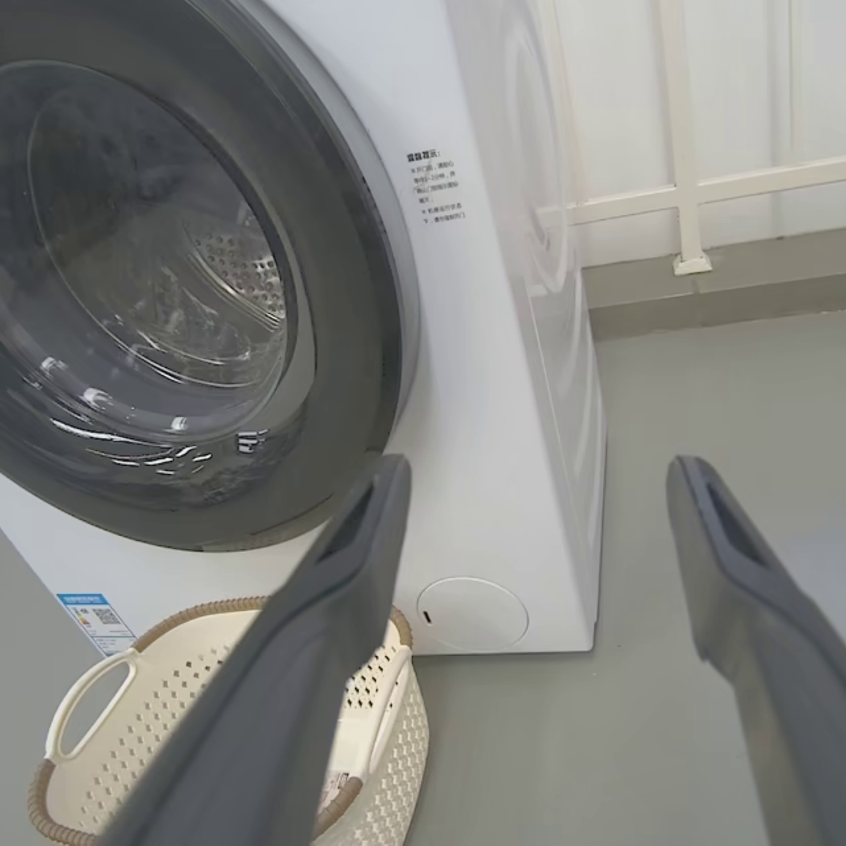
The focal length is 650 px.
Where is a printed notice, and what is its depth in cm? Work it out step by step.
Location: (433, 170)
Edges: (429, 149), (442, 221)
Apparent size = √((442 − 429)² + (221 − 149)²) = 73 px
Actual size ≈ 4.4 cm
Depth = focal length × actual size / apparent size = 650 × 4.4 / 73 = 39.2 cm
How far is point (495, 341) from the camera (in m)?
0.445
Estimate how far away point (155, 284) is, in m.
0.498
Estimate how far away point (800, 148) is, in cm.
104.9
